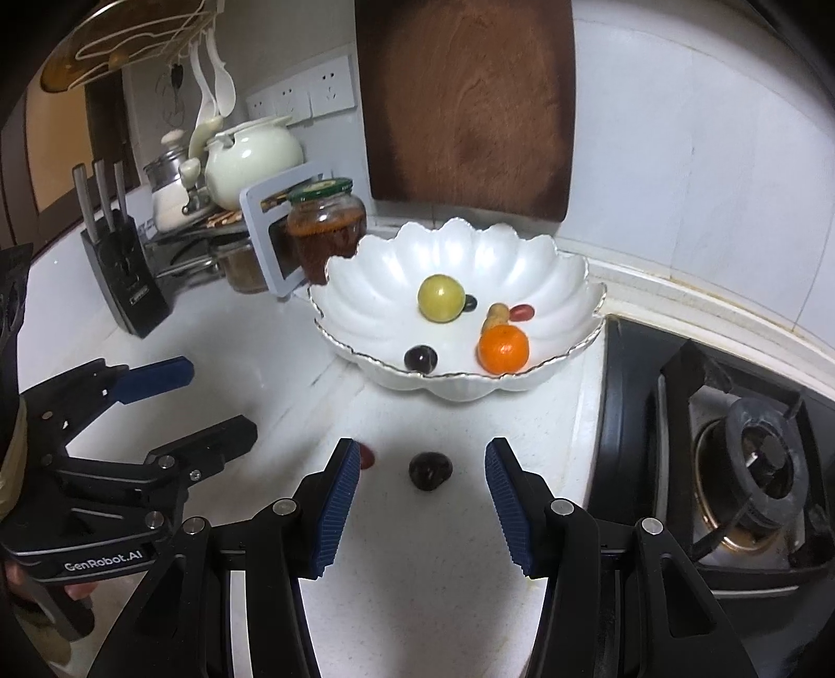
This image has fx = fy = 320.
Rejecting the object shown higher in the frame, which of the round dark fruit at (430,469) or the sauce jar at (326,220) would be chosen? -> the round dark fruit
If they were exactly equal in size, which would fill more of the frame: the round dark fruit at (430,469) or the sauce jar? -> the round dark fruit
